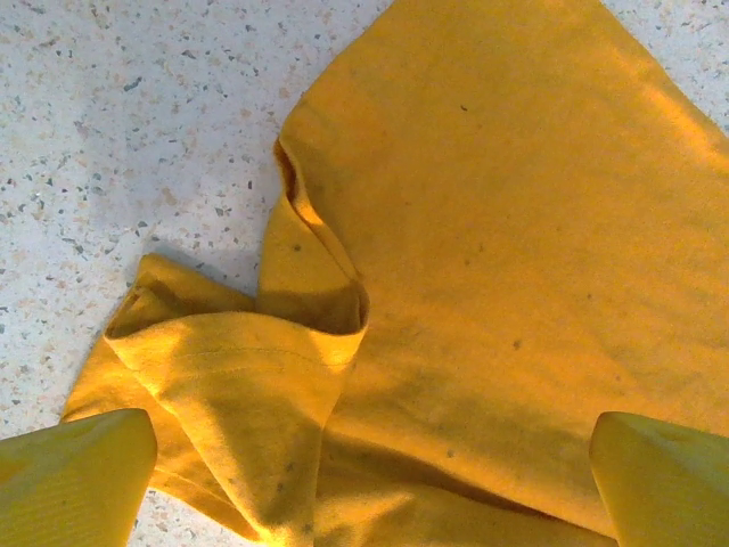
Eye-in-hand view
| measured fingertip distance to the cloth near 502,205 | 125 millimetres |
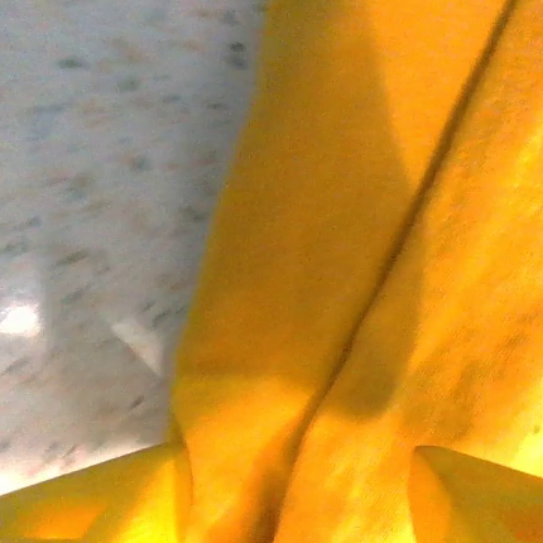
| measured fingertip distance to the cloth near 450,260 | 49 millimetres |
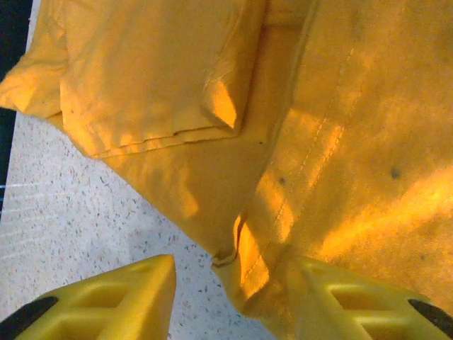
| measured fingertip distance to the cloth near 334,173 | 49 millimetres |
